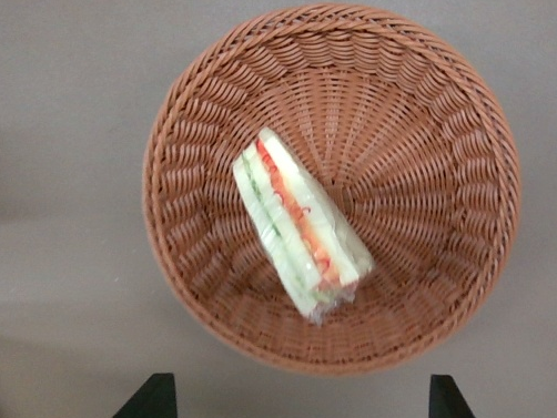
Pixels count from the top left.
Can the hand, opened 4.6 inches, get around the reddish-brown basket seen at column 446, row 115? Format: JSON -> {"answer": false}
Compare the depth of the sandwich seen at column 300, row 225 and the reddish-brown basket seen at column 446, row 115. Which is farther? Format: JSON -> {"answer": "reddish-brown basket"}
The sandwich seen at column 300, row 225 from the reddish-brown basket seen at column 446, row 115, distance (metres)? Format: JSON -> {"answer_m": 0.15}
